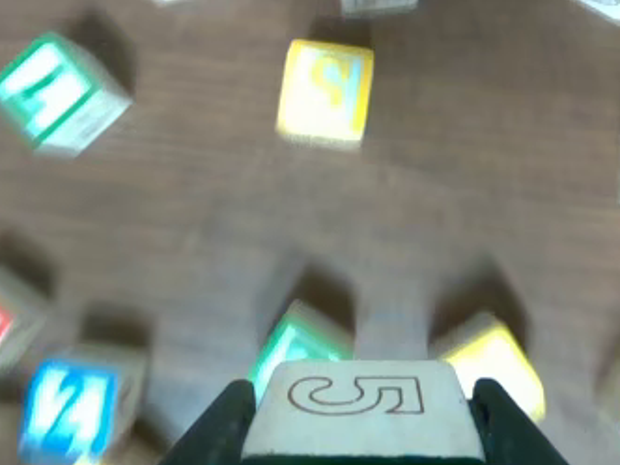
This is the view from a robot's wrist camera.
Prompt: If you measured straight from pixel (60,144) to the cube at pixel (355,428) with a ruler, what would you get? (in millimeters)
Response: 193 millimetres

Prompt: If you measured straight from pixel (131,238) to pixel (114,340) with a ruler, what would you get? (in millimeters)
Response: 42 millimetres

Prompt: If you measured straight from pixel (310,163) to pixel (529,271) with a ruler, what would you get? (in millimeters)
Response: 97 millimetres

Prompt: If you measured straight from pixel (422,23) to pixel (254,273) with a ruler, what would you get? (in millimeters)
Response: 121 millimetres

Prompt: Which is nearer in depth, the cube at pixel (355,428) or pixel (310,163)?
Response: The cube at pixel (355,428)

